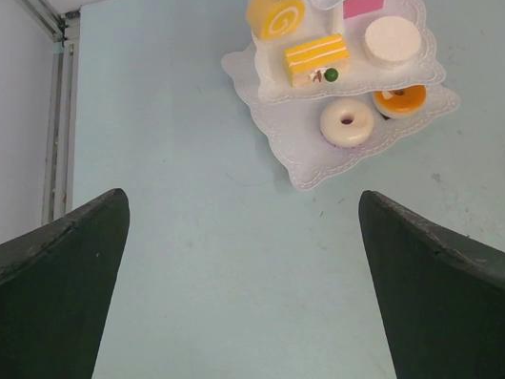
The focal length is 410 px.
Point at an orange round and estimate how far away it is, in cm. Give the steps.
Pixel: (407, 99)
Edges: (379, 103), (426, 96)
Size in pixels = √((426 − 379)² + (103 − 96)²) = 48 px
True size ≈ 6.0 cm
Distance = focal length × true size ÷ size in pixels = 410 × 6.0 ÷ 48 = 51.2 cm
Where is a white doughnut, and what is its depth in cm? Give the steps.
Pixel: (348, 118)
Edges: (320, 123), (373, 123)
Size in pixels = 373 − 320 = 53 px
True size ≈ 6.7 cm
Distance = focal length × true size ÷ size in pixels = 410 × 6.7 ÷ 53 = 51.8 cm
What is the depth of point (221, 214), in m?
0.54
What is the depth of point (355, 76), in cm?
43.4
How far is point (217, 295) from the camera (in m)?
0.51
